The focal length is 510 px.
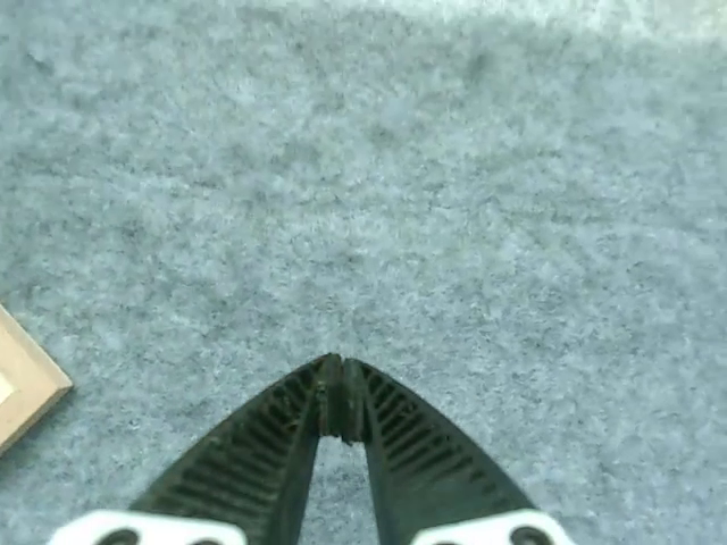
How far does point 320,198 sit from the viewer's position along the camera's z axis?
0.166m

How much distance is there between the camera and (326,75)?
0.169m

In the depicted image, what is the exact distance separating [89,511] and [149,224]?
9.0 centimetres

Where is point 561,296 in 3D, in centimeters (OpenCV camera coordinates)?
(5.9, 0.8, 16.5)

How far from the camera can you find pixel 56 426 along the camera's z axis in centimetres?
15.9

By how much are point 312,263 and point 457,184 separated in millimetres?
54

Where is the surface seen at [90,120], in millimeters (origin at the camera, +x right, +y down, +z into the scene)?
(-93, -49, 166)

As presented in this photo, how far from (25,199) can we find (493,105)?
15.4 cm

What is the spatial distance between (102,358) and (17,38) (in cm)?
11.0

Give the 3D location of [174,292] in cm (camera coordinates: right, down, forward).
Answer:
(-6.4, 0.6, 16.3)

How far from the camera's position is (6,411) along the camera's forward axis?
0.494ft

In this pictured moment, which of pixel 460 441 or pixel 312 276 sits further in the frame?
pixel 312 276

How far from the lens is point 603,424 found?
16.1 centimetres

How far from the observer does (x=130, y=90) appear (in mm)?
167

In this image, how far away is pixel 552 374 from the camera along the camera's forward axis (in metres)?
0.162

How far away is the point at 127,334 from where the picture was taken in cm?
16.1

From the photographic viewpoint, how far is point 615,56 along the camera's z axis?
0.563ft

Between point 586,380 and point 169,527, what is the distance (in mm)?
131

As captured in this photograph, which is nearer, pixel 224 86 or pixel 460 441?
pixel 460 441

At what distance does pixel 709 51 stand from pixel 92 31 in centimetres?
20.6
